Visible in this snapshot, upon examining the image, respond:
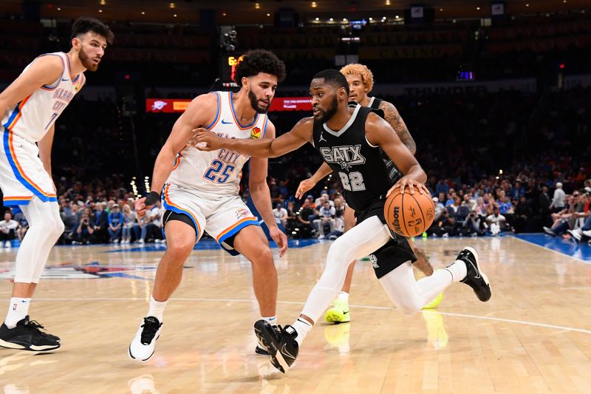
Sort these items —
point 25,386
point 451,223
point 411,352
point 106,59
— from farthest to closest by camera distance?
1. point 106,59
2. point 451,223
3. point 411,352
4. point 25,386

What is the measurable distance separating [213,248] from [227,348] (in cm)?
1116

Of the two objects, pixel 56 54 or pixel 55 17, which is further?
pixel 55 17

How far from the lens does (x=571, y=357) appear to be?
4082 mm

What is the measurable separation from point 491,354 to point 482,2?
28.1 metres

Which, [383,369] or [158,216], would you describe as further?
[158,216]

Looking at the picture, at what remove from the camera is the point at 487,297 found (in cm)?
516

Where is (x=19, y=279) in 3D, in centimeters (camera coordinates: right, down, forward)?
(-193, 58, 470)

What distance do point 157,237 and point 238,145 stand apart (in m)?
16.0

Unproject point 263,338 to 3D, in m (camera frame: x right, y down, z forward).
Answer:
(-0.18, 0.79, 3.76)

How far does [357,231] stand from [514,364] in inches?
47.8

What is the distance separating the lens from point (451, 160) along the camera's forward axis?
2700 cm

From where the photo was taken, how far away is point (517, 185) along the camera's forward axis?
69.9ft

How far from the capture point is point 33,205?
15.4 feet

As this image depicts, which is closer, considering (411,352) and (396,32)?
(411,352)

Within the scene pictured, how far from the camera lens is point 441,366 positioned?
3.98 m

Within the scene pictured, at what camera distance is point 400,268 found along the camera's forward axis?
14.4ft

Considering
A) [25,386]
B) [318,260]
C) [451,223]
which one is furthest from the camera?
[451,223]

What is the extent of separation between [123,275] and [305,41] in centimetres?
2410

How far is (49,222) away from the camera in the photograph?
4711 millimetres

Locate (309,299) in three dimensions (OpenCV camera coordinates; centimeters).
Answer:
(9, 62, 407)

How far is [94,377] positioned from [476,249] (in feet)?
35.4

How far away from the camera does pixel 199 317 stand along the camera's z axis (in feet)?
19.7
